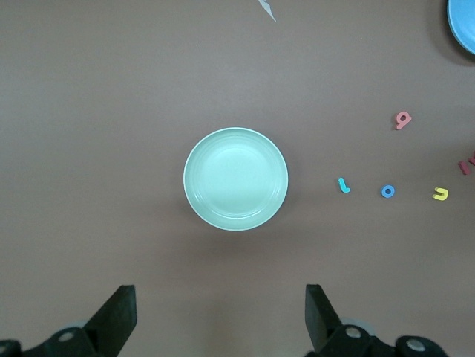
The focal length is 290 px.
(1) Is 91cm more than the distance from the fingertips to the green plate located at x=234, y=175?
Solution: yes
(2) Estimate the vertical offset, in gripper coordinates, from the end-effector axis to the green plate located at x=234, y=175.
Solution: 4.0cm up
